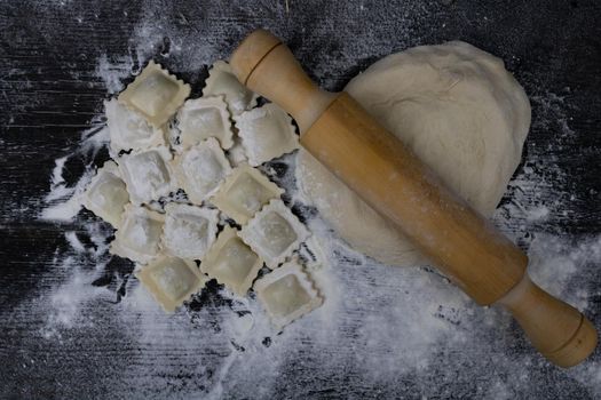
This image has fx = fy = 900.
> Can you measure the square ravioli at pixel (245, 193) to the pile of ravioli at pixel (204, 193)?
1.5in
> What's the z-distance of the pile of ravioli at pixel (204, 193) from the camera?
32.3in
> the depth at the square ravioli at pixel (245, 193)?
32.0in
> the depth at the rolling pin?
27.4in
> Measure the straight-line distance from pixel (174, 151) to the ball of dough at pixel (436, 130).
9.6in
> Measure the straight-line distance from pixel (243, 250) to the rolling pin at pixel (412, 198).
7.5in
